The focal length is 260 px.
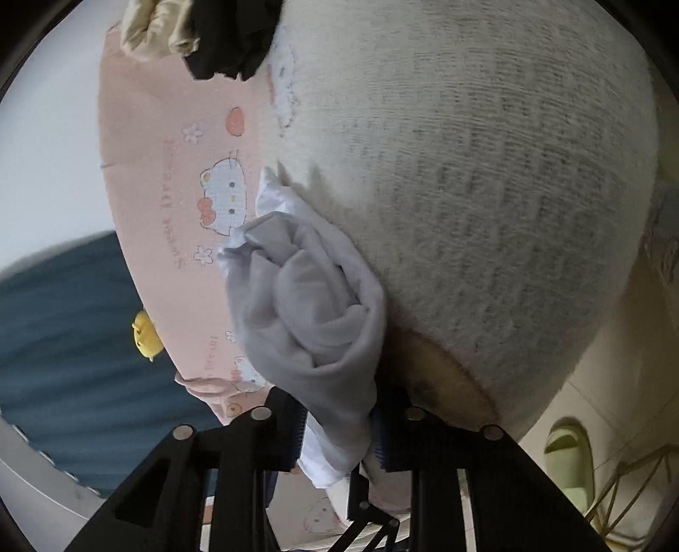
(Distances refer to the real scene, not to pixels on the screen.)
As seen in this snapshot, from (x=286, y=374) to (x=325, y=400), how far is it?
0.050ft

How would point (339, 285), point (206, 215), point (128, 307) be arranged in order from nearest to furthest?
1. point (339, 285)
2. point (206, 215)
3. point (128, 307)

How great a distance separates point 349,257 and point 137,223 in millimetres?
677

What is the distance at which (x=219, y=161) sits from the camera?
46.0cm

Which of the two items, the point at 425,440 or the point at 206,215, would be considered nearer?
the point at 425,440

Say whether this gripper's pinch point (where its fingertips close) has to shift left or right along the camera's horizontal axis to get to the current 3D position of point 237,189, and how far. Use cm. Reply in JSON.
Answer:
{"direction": "left", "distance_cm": 21.0}

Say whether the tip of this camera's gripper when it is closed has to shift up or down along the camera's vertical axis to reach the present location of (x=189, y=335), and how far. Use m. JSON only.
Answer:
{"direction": "down", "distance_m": 0.104}

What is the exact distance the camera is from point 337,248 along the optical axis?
0.100 m

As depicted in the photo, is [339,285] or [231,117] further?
[231,117]

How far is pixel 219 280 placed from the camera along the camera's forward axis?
612mm

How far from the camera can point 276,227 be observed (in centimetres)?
10.2

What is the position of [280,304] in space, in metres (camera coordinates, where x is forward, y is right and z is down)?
(0.086, -0.019, 0.005)

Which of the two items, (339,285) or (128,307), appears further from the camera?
(128,307)

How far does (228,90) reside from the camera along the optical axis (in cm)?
37.4

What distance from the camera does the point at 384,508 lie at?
0.121m

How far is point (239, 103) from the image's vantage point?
39.0 centimetres

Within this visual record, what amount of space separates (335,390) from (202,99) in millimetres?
603

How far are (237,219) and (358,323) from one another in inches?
20.00

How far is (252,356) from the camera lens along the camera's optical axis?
0.268ft

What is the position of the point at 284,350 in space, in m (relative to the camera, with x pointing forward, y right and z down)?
(0.079, -0.017, 0.019)

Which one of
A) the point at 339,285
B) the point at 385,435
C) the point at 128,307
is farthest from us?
the point at 128,307

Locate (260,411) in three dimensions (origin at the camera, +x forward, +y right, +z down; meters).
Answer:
(0.074, -0.025, 0.039)

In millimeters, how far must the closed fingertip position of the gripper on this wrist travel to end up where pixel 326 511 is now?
670

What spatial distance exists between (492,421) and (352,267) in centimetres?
7.5

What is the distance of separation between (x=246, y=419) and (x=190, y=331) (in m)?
0.764

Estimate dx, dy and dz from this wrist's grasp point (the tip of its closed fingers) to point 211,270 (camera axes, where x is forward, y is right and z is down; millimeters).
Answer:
(464, -318, -87)

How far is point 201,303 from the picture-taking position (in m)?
0.648
